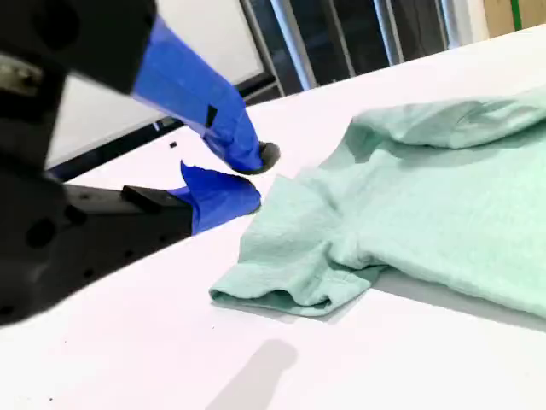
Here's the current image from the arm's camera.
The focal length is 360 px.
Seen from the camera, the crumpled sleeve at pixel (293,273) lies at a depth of 20 cm.
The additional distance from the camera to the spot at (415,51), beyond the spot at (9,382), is 215 cm.
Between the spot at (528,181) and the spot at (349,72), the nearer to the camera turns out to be the spot at (528,181).
